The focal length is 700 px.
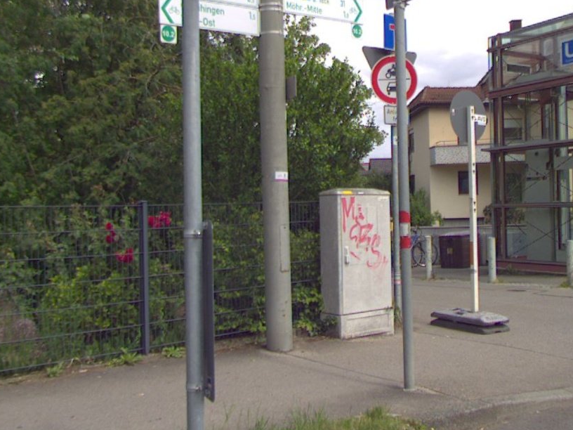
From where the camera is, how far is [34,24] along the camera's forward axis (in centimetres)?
948

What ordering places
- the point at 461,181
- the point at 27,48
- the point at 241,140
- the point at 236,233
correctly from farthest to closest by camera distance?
the point at 461,181 → the point at 27,48 → the point at 241,140 → the point at 236,233

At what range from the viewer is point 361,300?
23.9 feet

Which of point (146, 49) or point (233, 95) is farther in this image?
point (146, 49)

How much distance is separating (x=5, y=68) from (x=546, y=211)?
10.8 metres

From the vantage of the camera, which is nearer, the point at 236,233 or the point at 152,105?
the point at 236,233

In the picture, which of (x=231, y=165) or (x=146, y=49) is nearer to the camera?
(x=231, y=165)

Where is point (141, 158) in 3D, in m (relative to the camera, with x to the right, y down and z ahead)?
(-1.76, -0.66, 8.45)

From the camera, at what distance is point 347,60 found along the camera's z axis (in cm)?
841

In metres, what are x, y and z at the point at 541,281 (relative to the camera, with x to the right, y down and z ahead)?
(4.63, 1.15, 12.72)

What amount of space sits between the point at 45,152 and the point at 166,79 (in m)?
2.00

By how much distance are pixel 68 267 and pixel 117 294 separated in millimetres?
998

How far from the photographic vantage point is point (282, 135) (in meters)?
7.73

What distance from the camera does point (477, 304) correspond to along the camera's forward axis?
9907 mm

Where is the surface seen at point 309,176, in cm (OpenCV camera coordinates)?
(25, -42, 783)

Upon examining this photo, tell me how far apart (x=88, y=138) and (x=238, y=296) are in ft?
10.1

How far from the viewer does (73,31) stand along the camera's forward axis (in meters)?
8.97

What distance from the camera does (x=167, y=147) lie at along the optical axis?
29.0 ft

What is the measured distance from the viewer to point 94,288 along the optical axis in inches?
257

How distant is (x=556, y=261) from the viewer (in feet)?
45.5

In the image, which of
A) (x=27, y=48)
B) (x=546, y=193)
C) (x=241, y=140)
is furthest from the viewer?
(x=546, y=193)

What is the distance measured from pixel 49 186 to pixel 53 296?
9.01 feet

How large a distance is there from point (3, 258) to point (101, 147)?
2.47 metres
